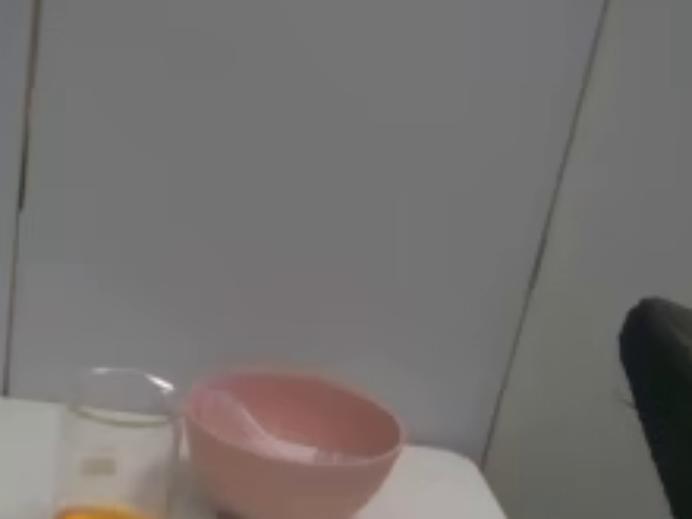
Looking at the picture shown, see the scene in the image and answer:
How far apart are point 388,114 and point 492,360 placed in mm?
217

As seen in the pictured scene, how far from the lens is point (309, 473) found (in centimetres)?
62.2

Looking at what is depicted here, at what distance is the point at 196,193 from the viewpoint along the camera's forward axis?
2.535 ft

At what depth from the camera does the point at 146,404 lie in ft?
2.046

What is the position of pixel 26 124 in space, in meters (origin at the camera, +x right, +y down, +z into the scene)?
(-0.235, -0.100, 0.738)

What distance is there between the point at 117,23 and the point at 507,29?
0.907 feet

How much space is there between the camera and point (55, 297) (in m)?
0.778

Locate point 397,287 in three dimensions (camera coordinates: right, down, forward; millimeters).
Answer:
(37, 24, 820)

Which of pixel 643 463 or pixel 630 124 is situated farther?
pixel 643 463

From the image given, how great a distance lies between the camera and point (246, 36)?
2.448ft

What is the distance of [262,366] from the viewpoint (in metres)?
0.821

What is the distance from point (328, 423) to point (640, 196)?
29.0 centimetres

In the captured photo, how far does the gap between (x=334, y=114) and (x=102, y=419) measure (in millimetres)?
305

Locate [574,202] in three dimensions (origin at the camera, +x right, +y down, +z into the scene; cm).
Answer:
(16.5, -4.0, 81.6)

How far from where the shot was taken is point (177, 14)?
734 millimetres

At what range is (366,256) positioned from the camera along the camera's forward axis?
808 mm

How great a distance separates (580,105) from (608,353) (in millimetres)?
199

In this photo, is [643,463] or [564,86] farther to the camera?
[643,463]

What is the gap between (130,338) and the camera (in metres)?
0.798

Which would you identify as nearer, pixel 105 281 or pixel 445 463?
pixel 105 281

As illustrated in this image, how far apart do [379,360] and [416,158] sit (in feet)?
0.533
